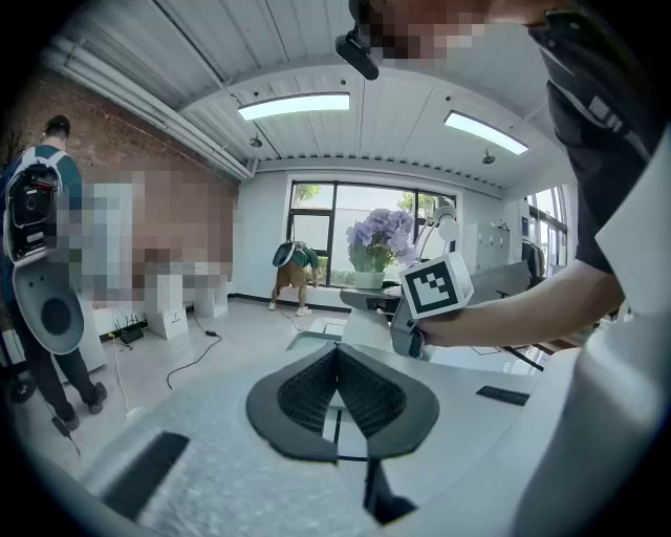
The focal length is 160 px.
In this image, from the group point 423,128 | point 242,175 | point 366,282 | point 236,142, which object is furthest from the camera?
point 242,175

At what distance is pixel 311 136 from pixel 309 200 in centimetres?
127.0

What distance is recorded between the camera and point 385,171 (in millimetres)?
2604

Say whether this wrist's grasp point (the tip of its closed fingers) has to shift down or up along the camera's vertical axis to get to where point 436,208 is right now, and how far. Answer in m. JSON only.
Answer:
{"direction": "up", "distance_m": 0.193}

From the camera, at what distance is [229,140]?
1947 mm

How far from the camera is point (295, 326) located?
2.145m

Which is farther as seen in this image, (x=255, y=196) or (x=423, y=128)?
(x=255, y=196)

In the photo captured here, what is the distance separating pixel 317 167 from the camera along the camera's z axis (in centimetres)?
268.3

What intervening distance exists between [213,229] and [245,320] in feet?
5.607

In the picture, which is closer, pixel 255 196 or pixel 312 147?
pixel 312 147

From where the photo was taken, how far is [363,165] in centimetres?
260.5

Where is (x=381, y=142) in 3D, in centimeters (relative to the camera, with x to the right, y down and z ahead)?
(71.5, -194.8, 206.4)

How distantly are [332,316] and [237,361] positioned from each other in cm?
165.6

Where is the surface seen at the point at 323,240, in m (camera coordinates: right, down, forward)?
(-0.246, -0.505, 3.151)

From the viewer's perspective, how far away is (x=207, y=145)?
155.2cm

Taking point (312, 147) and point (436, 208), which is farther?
point (312, 147)

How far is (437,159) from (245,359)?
13.046 feet

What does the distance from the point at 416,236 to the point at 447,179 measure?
4.273 feet

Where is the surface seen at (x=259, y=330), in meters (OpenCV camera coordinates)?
(-1.016, 0.873, 1.903)

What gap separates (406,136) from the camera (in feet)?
6.000

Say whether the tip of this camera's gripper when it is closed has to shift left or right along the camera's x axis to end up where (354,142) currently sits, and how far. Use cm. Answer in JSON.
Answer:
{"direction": "right", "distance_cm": 30.0}

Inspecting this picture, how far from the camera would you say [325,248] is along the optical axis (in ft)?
10.346

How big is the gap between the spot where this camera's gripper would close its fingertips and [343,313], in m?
2.830

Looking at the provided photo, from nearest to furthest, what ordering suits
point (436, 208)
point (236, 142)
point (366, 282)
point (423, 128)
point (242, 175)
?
point (366, 282) < point (436, 208) < point (423, 128) < point (236, 142) < point (242, 175)

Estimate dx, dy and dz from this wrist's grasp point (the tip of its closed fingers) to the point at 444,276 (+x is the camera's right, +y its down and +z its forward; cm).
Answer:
(11.1, -4.2, 4.3)

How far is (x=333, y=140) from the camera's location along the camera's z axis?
2.134m

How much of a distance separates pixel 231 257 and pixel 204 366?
2366mm
